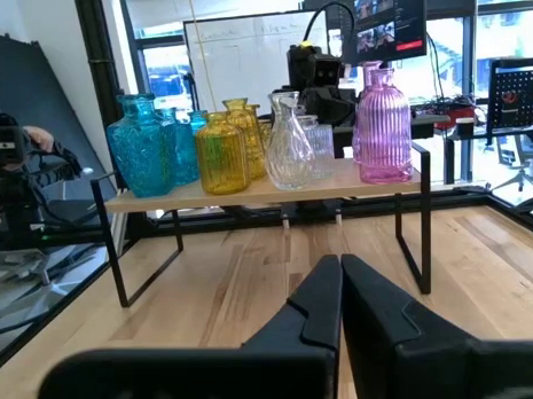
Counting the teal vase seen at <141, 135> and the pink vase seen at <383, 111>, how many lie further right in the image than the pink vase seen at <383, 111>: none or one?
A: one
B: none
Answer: B
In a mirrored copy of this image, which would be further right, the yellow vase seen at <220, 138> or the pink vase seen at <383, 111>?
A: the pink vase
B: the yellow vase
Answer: B
